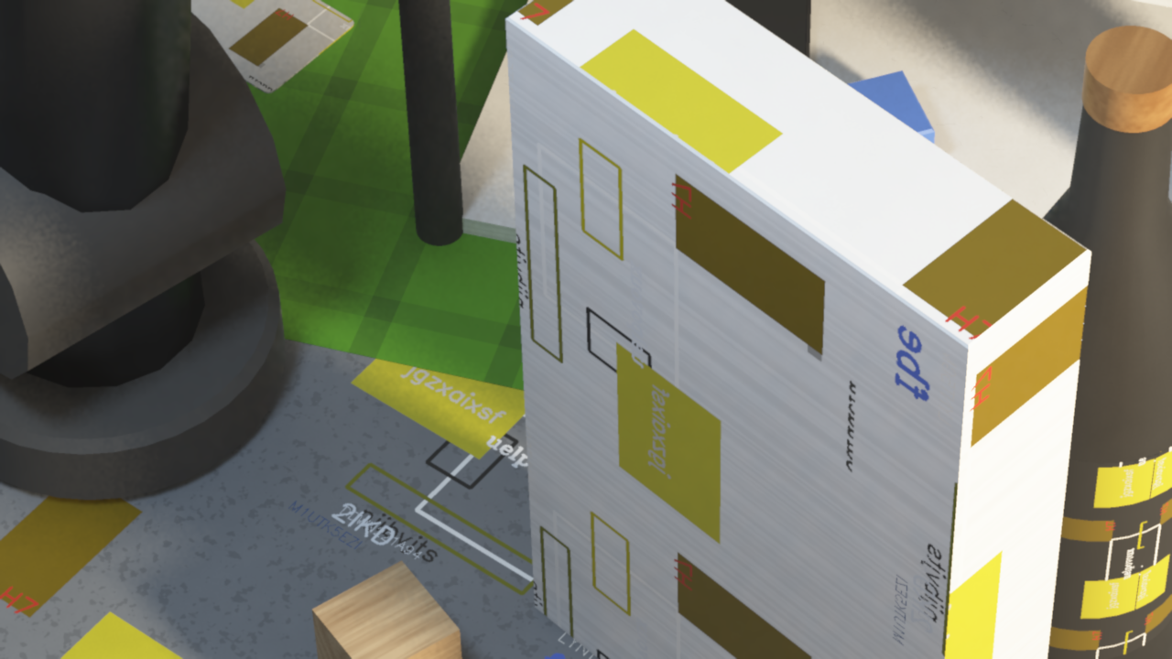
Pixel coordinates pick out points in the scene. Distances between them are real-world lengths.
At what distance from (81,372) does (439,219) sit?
16.7 cm

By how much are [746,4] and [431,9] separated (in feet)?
0.668

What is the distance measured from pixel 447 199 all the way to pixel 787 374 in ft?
1.189

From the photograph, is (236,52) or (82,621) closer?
(82,621)

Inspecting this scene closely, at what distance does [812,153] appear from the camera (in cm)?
123.1

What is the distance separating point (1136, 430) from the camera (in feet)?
4.389

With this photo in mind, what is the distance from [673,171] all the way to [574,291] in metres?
0.103

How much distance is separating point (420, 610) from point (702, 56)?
0.285m

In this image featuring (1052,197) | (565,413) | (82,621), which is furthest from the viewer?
(1052,197)

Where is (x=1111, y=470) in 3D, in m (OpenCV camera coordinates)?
(0.174, 0.047, 1.352)

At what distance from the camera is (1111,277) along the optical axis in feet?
4.280

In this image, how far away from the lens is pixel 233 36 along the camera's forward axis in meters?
1.701

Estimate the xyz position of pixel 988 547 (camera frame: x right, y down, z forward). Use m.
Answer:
(0.125, 0.068, 1.269)

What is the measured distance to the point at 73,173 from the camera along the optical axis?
143.0 centimetres

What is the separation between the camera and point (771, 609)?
4.470 ft

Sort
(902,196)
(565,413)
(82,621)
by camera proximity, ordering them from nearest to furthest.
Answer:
(902,196) → (565,413) → (82,621)

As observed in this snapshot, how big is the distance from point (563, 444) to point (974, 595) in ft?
0.614

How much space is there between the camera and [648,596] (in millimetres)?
1426

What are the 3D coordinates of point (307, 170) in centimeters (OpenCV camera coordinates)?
(-11.3, -6.4, 165.1)

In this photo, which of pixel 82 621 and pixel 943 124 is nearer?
pixel 82 621

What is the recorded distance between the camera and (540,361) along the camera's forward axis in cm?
138.7

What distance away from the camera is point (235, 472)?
1548 millimetres

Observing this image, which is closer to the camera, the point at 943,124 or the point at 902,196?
the point at 902,196
